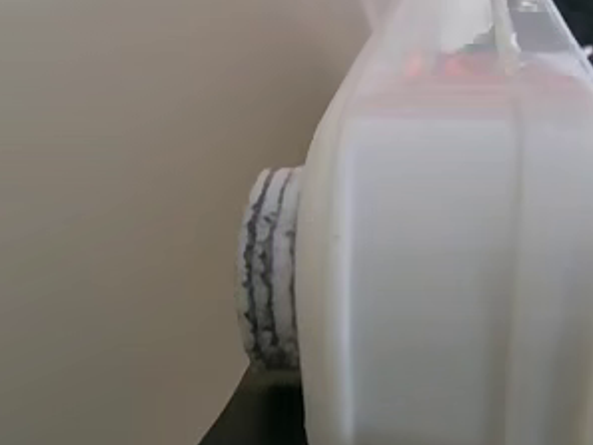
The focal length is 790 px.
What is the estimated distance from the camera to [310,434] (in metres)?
0.063

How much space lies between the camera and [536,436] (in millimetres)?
57

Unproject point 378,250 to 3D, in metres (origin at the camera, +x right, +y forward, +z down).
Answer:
(0.006, 0.057, 0.002)

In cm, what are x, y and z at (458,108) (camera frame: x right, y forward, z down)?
(1.2, 6.0, -0.8)

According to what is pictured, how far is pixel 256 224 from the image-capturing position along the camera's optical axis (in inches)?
2.93

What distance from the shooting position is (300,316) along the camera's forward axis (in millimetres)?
63

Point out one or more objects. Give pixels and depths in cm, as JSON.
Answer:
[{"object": "box", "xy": [478, 320], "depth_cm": 5.6}]

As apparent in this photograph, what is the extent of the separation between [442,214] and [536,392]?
15 millimetres

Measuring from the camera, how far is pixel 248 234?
0.246 feet

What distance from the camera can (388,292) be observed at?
0.057 metres

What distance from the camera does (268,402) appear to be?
0.073 m

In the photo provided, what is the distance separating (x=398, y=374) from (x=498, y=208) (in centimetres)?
1.4

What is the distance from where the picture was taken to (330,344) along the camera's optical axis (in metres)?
0.059
